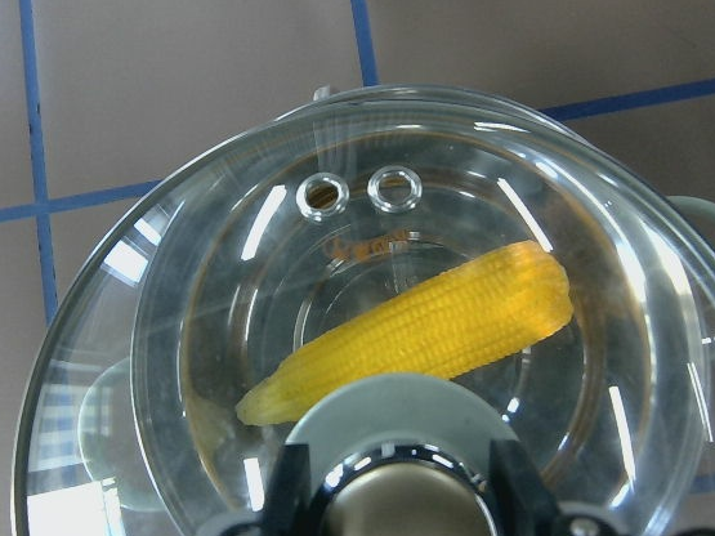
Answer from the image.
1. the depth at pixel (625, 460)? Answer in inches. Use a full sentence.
In this image, the depth of pixel (625, 460) is roughly 9.7 in.
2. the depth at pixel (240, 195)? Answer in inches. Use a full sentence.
In this image, the depth of pixel (240, 195) is roughly 9.2 in.
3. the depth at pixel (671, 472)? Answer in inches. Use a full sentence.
In this image, the depth of pixel (671, 472) is roughly 9.1 in.
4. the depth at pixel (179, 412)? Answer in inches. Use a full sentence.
In this image, the depth of pixel (179, 412) is roughly 10.1 in.
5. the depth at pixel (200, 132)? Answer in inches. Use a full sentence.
In this image, the depth of pixel (200, 132) is roughly 16.1 in.
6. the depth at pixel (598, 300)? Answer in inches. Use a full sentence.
In this image, the depth of pixel (598, 300) is roughly 9.9 in.
